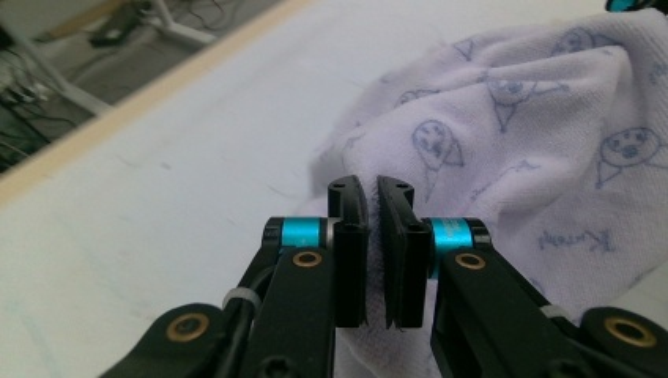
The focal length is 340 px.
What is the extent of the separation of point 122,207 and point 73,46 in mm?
2253

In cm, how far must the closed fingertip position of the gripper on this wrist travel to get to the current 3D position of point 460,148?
5.7

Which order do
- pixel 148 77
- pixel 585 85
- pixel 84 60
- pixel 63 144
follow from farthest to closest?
pixel 84 60 → pixel 148 77 → pixel 63 144 → pixel 585 85

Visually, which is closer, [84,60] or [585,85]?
[585,85]

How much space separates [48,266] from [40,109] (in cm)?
175.1

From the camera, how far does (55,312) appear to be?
0.24 meters

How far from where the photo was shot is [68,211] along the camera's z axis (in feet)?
0.98

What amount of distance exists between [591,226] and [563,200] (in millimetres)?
14

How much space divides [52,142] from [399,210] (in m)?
1.76

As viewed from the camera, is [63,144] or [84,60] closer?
[63,144]

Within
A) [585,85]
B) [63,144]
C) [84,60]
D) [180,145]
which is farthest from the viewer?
[84,60]

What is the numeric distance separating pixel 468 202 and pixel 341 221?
0.247 feet

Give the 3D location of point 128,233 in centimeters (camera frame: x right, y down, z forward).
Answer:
(-16.8, 3.6, 27.7)

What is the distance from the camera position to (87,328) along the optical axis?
0.762ft

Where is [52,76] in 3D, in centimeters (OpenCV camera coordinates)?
(-125.3, -50.2, 151.0)

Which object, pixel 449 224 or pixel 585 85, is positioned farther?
pixel 585 85

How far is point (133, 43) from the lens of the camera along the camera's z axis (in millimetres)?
1865

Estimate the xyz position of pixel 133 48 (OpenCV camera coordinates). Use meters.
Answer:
(-1.088, -0.763, 1.835)

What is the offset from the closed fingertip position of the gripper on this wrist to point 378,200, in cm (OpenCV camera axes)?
(0.6, -0.3, 0.4)

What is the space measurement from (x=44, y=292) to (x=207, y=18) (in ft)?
6.42

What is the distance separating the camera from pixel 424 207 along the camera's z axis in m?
0.14

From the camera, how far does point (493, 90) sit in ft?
0.49

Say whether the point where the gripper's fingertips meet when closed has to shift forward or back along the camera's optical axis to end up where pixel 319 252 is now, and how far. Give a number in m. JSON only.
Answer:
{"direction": "back", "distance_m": 0.039}

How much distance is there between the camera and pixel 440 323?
76 millimetres

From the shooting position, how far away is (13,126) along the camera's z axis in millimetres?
1294

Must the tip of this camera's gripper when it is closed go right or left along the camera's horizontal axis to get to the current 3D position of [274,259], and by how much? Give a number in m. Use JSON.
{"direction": "left", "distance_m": 0.024}

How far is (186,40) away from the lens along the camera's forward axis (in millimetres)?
1732
